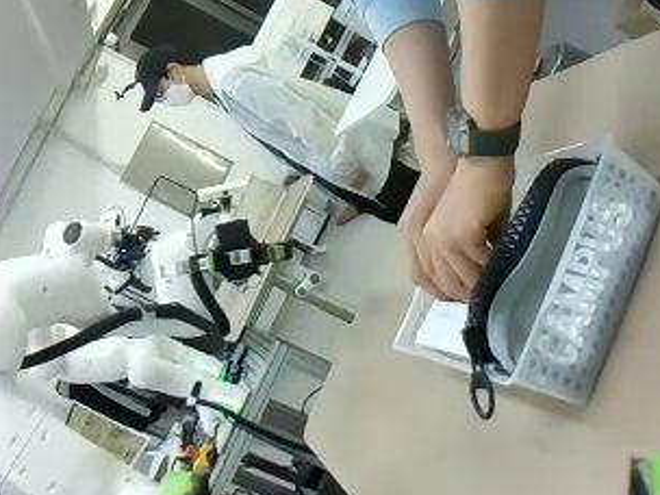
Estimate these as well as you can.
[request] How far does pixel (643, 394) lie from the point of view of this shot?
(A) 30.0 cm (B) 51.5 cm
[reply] B
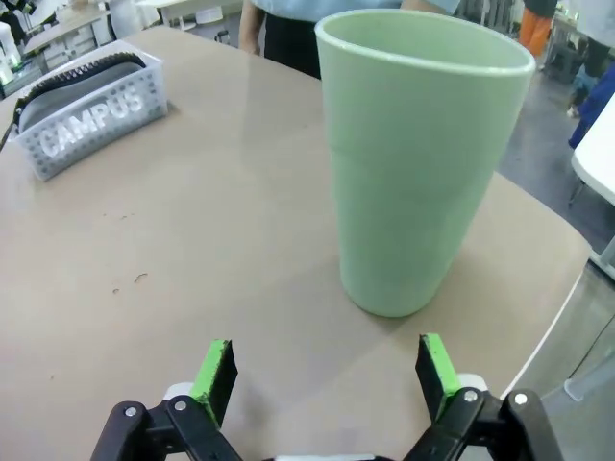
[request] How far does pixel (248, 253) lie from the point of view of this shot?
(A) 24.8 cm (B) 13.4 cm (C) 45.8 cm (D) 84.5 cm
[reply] A
